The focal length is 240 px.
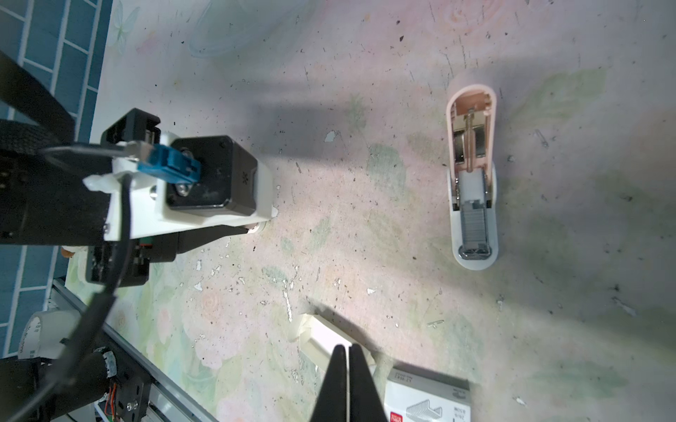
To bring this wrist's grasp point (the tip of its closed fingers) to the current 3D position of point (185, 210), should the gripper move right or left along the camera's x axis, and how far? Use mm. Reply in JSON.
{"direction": "left", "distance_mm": 72}

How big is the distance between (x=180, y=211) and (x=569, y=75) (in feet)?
0.776

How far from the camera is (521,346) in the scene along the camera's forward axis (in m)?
0.151

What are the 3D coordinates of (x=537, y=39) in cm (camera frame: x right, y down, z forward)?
(12.9, -11.4, 15.9)

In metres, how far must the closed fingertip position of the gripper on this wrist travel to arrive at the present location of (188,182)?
0.095

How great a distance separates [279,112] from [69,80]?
55.6 centimetres

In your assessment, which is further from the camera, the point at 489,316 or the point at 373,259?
the point at 373,259

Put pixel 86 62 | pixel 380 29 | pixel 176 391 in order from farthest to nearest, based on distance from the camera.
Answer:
pixel 86 62 → pixel 176 391 → pixel 380 29

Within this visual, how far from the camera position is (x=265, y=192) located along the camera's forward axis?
0.129 meters

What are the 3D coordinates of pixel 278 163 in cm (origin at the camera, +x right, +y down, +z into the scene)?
(-6.9, -5.6, 25.1)

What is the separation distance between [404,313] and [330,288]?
6.6cm

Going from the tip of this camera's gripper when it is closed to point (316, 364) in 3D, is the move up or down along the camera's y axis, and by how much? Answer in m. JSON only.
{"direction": "down", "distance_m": 0.061}

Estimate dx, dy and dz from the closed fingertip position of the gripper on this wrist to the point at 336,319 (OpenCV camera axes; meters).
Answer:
(-0.006, 0.030, 0.114)

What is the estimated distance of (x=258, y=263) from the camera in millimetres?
252

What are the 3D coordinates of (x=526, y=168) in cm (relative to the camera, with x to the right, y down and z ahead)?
(12.0, -3.3, 15.7)

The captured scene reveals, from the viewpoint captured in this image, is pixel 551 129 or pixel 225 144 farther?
pixel 551 129

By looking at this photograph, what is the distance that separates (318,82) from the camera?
236 millimetres

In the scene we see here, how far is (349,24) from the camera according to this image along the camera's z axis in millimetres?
225

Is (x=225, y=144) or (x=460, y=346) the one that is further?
(x=460, y=346)

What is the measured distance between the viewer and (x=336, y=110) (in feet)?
0.735

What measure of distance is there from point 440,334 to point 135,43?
0.618 m

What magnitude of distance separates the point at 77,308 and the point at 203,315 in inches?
14.49

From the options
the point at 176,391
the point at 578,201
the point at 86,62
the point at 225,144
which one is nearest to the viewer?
the point at 225,144

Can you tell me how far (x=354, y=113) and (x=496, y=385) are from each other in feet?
0.722

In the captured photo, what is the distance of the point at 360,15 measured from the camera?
0.220m

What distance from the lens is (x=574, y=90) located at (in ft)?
0.487

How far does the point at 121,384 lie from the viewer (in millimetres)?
330
